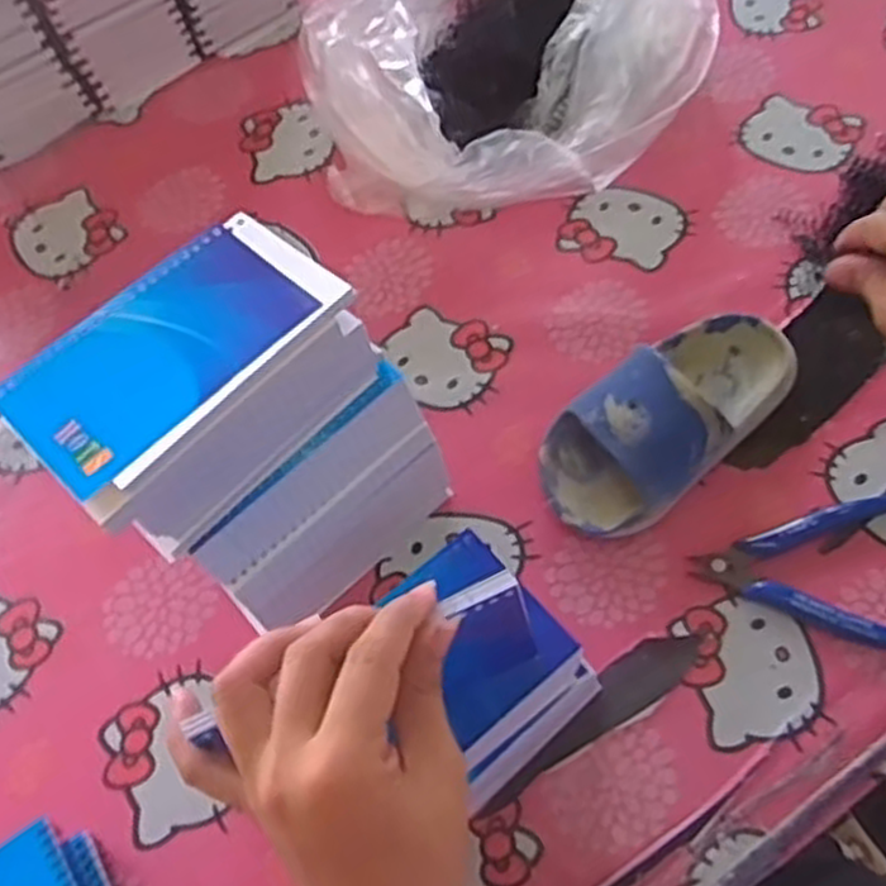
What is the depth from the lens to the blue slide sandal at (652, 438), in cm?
53.4
